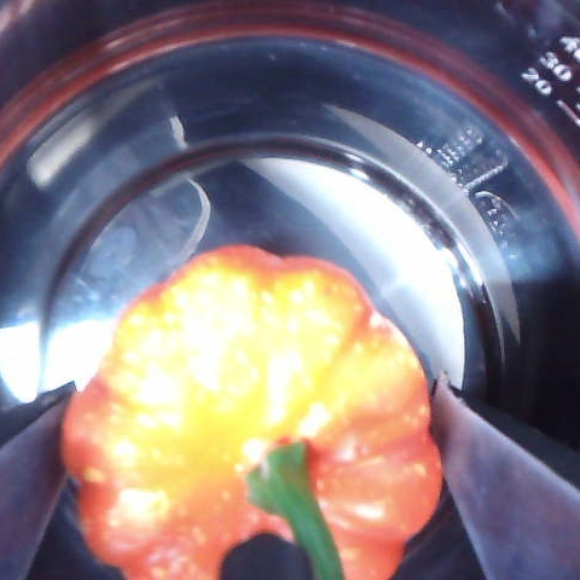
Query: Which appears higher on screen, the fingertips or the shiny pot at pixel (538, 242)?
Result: the shiny pot at pixel (538, 242)
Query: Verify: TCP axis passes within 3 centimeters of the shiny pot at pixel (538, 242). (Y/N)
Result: N
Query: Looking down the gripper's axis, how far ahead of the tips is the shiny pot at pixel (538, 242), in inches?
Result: 1 inch
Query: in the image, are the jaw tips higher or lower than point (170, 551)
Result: higher
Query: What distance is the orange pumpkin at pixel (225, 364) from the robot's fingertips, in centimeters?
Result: 4 centimeters
